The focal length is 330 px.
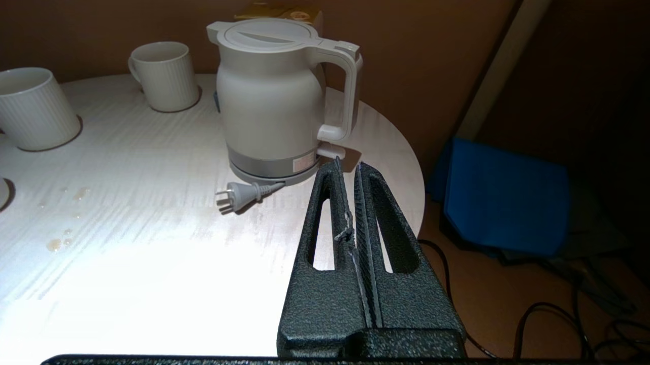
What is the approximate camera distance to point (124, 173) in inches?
18.46

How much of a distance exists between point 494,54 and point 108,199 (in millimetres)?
743

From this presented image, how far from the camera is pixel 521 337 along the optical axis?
1.961 feet

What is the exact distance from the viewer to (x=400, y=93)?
764 millimetres

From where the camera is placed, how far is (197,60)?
694 millimetres

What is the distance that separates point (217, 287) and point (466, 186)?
57.5cm

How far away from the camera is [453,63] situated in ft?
2.319

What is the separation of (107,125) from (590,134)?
98.4 cm

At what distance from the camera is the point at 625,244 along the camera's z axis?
0.684m

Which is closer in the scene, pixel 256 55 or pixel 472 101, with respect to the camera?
pixel 256 55

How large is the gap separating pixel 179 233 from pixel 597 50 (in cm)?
78.0

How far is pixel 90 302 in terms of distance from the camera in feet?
1.072

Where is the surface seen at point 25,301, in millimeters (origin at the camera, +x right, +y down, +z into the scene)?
(-302, 118, 327)

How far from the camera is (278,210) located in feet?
1.369

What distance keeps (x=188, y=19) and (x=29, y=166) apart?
1.231ft

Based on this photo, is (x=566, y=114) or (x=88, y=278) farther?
(x=566, y=114)

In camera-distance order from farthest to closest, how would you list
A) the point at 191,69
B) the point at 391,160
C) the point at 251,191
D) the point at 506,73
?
the point at 506,73, the point at 191,69, the point at 391,160, the point at 251,191

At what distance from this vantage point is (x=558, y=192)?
723 mm

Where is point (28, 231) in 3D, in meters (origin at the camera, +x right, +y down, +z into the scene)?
(-0.361, 0.057, 0.393)

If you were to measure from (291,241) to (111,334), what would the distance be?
0.194m

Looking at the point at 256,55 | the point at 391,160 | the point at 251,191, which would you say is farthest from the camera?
the point at 391,160

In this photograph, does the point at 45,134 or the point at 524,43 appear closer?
the point at 45,134

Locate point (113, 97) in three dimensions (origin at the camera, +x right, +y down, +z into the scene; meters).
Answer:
(-0.408, -0.168, 0.623)
